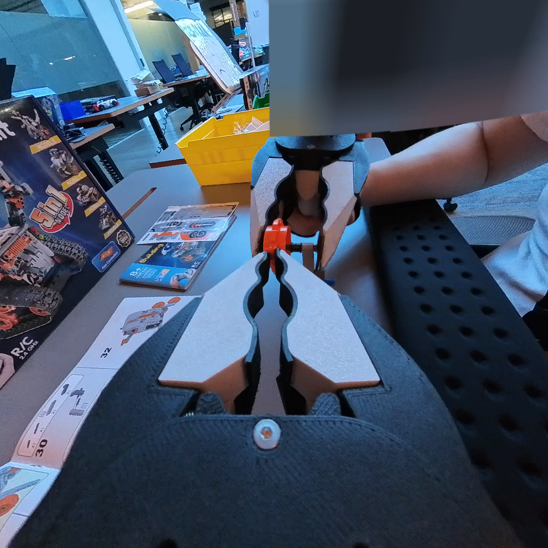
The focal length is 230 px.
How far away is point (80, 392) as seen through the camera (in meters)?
0.231

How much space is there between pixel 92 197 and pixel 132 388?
40.7 centimetres

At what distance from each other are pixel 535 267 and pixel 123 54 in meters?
7.393

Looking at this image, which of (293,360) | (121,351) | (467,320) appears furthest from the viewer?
(121,351)

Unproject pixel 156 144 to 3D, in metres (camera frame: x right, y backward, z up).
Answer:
(-2.122, -4.145, 2.339)

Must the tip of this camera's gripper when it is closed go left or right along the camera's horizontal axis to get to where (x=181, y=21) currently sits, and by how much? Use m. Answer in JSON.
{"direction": "left", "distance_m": 0.395}

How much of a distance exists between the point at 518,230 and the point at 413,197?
0.261 metres

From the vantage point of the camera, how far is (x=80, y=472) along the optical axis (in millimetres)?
48

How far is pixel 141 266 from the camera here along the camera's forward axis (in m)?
0.364

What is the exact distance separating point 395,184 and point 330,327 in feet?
0.982

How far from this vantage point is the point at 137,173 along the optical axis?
0.733 meters

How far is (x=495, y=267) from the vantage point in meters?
0.249

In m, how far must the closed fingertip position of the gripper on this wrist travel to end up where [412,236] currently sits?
0.215

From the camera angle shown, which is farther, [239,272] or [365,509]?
[239,272]

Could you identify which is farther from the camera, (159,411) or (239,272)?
(239,272)

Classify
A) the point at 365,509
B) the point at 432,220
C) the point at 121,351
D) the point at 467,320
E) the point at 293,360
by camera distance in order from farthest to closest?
the point at 432,220, the point at 121,351, the point at 467,320, the point at 293,360, the point at 365,509

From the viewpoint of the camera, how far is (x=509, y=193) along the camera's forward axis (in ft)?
4.675

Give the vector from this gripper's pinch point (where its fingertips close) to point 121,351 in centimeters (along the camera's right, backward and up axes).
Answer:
(-17.3, -10.9, -10.3)

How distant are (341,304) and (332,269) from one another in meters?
0.212

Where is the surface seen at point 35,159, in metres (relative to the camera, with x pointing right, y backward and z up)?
(-0.296, -0.285, 0.142)

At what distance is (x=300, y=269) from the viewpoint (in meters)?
0.113

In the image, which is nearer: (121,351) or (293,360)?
(293,360)

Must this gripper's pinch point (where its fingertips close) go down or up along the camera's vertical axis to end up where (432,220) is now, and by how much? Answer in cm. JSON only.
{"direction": "up", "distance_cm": 5.5}

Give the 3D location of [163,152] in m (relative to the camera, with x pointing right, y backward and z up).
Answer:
(-0.426, -0.887, 0.470)

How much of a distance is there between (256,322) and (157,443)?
21.3 centimetres

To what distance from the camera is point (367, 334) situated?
7.9 cm

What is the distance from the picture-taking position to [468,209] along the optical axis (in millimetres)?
1391
